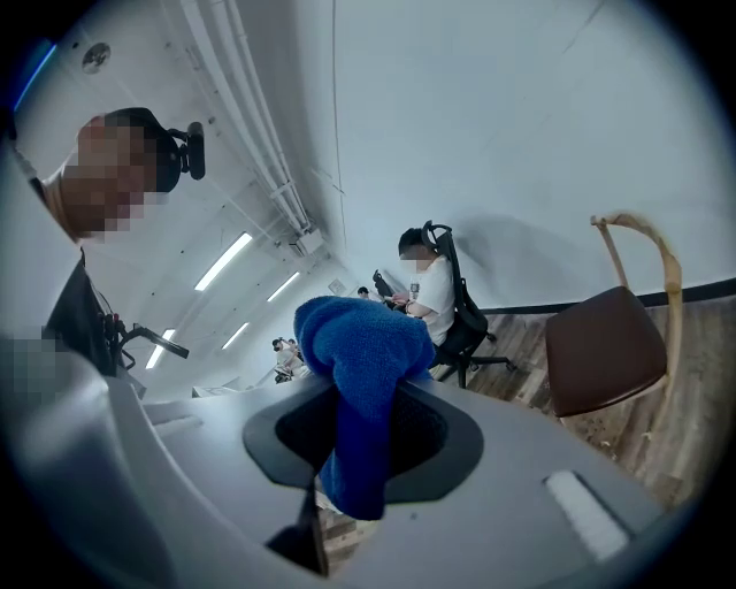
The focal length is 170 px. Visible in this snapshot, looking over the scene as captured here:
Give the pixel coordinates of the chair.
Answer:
(604, 346)

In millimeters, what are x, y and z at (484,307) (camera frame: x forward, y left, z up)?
(1509, -1134, -171)

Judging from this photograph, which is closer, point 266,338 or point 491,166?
point 491,166

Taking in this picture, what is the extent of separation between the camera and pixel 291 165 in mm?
2230

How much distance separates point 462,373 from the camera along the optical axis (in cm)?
106.1

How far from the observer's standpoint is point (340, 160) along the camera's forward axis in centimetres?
148.9

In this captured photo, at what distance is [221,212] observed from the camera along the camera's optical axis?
2.100m

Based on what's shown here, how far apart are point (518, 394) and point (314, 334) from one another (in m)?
1.208

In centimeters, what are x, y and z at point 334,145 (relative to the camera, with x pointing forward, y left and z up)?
(136.6, 33.4, 139.3)

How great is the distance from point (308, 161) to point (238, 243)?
1.494m

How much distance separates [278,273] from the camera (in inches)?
178.78

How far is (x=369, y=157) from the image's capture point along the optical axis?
3.944ft

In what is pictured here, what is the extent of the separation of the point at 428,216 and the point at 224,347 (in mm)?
6061

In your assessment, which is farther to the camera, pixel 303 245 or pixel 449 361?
pixel 303 245

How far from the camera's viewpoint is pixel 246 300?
4.324m

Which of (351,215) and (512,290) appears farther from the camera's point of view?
(351,215)

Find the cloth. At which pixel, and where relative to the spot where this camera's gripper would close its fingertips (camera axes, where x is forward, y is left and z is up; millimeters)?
(363, 374), offset (-24, -5, 10)

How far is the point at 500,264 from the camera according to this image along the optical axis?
3.360 ft

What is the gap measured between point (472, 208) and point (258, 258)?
414.3cm
